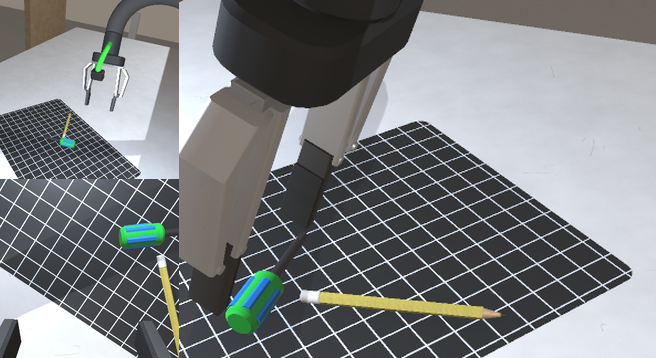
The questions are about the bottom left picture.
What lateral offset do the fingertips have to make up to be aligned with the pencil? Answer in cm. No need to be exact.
11 cm right.
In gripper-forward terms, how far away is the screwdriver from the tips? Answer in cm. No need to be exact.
About 11 cm.
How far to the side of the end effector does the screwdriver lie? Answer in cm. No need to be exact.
8 cm right.
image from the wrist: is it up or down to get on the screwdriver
Up.
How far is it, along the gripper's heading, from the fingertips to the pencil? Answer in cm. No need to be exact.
About 9 cm.
